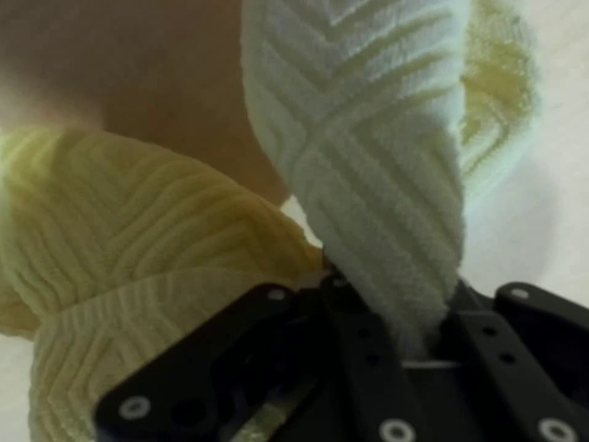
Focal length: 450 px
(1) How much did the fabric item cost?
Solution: Can't tell from the photo
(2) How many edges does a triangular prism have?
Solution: A triangular prism has nine edges.
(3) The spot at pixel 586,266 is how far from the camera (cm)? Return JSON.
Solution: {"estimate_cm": 36}
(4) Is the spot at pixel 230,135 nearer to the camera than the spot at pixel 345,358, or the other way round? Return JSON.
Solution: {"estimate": "spot at pixel 345,358"}
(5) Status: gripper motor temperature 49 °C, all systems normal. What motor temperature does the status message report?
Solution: The gripper motor temperature is reported as 49 °C.
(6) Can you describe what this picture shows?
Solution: A black gripper is holding soft, ribbed pale yellow and cream fabric above a light surface.
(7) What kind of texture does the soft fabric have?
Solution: Ribbed, with angled raised lines
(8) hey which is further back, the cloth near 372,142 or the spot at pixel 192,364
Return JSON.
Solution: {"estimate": "cloth near 372,142"}
